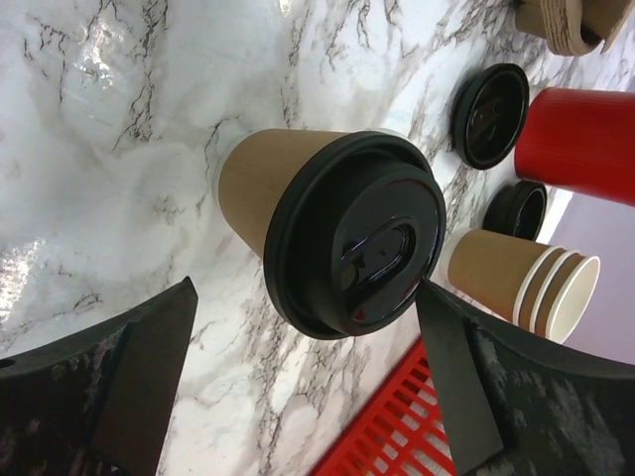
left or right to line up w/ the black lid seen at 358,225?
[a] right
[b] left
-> [a] right
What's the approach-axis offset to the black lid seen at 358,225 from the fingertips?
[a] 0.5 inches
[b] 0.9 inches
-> [a] 0.5 inches
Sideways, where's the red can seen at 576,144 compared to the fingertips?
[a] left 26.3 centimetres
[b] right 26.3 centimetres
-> [b] right 26.3 centimetres
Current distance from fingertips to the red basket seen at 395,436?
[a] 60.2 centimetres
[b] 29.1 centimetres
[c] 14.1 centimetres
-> [b] 29.1 centimetres
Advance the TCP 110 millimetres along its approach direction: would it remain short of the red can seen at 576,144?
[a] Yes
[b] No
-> [a] Yes
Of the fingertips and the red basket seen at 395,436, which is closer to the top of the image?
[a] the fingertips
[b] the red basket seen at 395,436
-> [a] the fingertips
